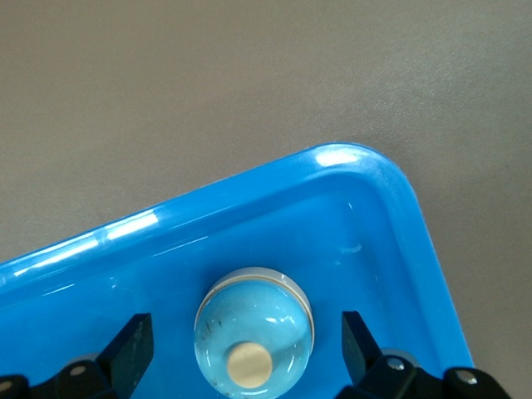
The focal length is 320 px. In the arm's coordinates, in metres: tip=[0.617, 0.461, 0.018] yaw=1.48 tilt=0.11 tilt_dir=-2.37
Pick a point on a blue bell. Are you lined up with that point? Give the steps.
Blue bell: pixel (253, 329)
Going straight down, the gripper lands at: (246, 317)
Offset right in the picture ≈ 0.006 m
Offset up in the picture ≈ 0.002 m
Picture right, in the arm's axes = (cos(yaw), sin(yaw)) = (cos(1.48), sin(1.48)) = (0.091, 0.996)
Picture up, in the arm's axes = (-sin(yaw), cos(yaw)) = (-0.996, 0.091)
Move = offset right × picture right + offset up × picture up = 0.006 × (0.091, 0.996) + 0.002 × (-0.996, 0.091) = (-0.001, 0.006) m
Goal = tip + move = (0.617, 0.461) + (-0.001, 0.006) = (0.616, 0.467) m
Distance to move = √((-0.001)² + 0.006²) = 0.006 m
Lined up (within 0.02 m)? 0.006 < 0.02, so yes
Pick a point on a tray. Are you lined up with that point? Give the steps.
Tray: pixel (391, 200)
Going straight down, the gripper lands at: (246, 317)
Offset right in the picture ≈ 0.069 m
Offset up in the picture ≈ 0.059 m
Picture right, in the arm's axes = (cos(yaw), sin(yaw)) = (cos(1.48), sin(1.48)) = (0.091, 0.996)
Picture up, in the arm's axes = (-sin(yaw), cos(yaw)) = (-0.996, 0.091)
Move = offset right × picture right + offset up × picture up = 0.069 × (0.091, 0.996) + 0.059 × (-0.996, 0.091) = (-0.052, 0.074) m
Goal = tip + move = (0.617, 0.461) + (-0.052, 0.074) = (0.565, 0.535) m
Distance to move = √((-0.052)² + 0.074²) = 0.090 m
Lined up (within 0.02 m)? 0.090 ≥ 0.02, so no
